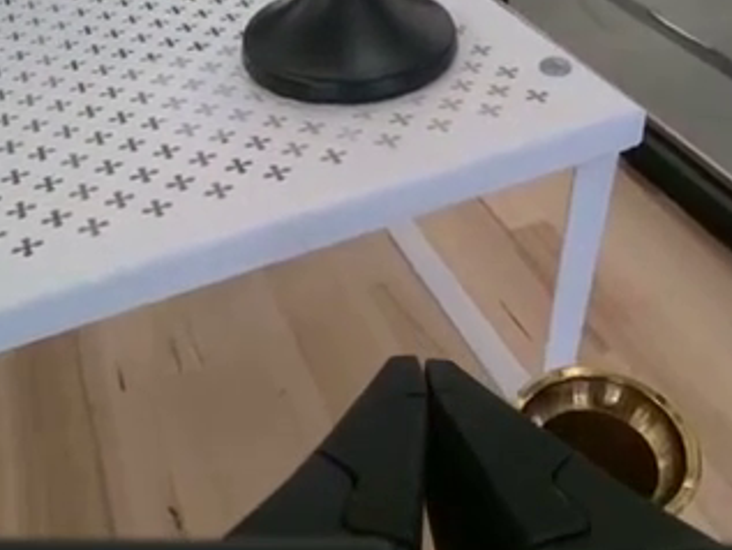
**Question:** What's the range from the camera to the spot at (610, 428)? Use inches. Return JSON.
**Answer:** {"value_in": 5.5}

**Question:** Please compare the surface at (698, 236) and the surface at (599, 5) and say which is nearer to the camera. Return JSON.
**Answer:** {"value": "surface at (698, 236)"}

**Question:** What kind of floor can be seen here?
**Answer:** It is a light brown wooden floor.

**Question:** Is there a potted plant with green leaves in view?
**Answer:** No, there is no plant in view.

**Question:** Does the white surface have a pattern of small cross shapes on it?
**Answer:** Yes, it is covered with rows of small cross shapes.

**Question:** Can you tell how far the surface at (663, 202) is from the camera? Use inches. Return JSON.
**Answer:** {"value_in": 16.5}

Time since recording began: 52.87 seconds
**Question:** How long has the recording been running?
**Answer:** 52.87 seconds

**Question:** Tell me the distance from the viewpoint to the surface at (668, 363). Use inches. Return JSON.
**Answer:** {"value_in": 13.4}

